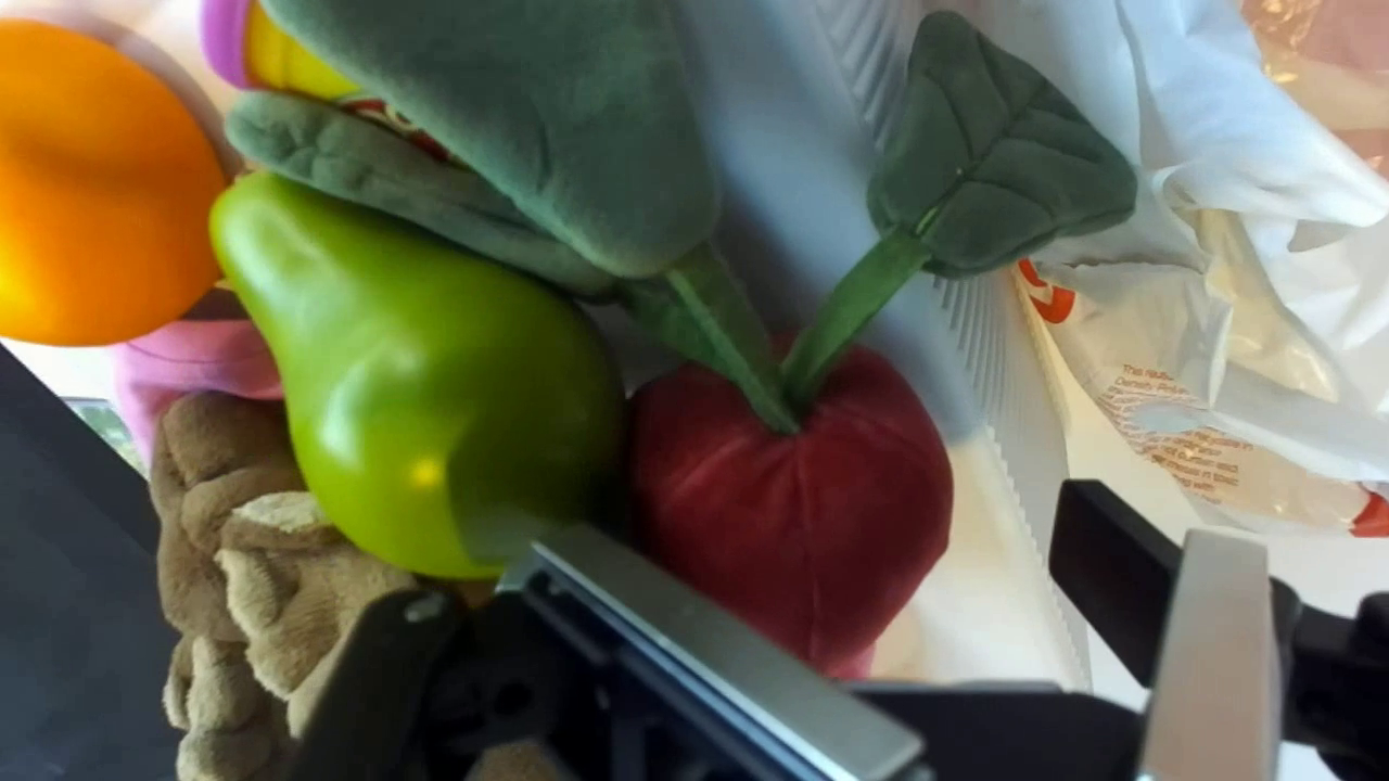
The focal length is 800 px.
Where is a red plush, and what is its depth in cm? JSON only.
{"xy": [797, 511], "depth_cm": 13.8}
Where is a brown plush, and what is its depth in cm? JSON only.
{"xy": [216, 564], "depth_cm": 19.9}
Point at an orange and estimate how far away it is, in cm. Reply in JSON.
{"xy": [109, 186], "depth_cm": 17.6}
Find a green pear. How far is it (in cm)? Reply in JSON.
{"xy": [424, 380], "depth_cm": 13.1}
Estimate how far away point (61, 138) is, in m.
0.17
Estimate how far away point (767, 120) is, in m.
0.16
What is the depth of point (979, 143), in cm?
16.4
